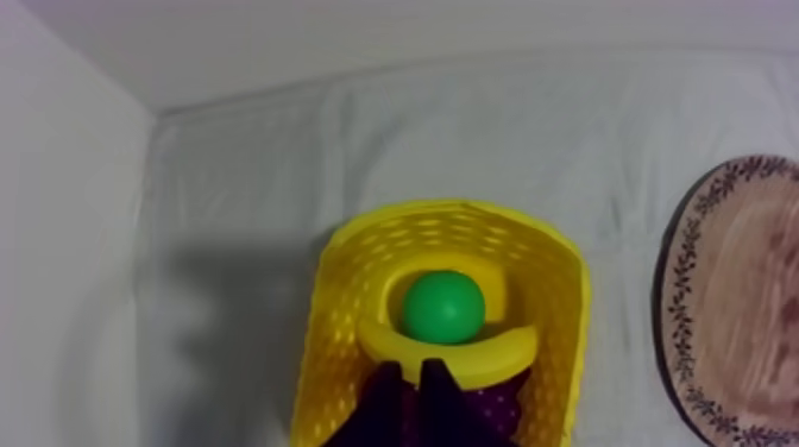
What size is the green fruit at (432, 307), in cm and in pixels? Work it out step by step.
Actual span ≈ 6.4 cm
Edge pixels: (403, 307), (484, 307)
Span in pixels = 484 − 403 = 81 px
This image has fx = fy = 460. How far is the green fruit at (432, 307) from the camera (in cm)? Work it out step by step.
Distance from the camera = focal length × actual span ÷ span in pixels = 460 × 6.4 ÷ 81 = 36.3 cm
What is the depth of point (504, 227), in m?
0.320
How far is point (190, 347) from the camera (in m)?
0.426
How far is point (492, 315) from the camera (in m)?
0.382
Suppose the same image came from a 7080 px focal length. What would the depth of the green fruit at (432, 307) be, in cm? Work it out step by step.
Distance from the camera = focal length × actual span ÷ span in pixels = 7080 × 6.4 ÷ 81 = 559.4 cm
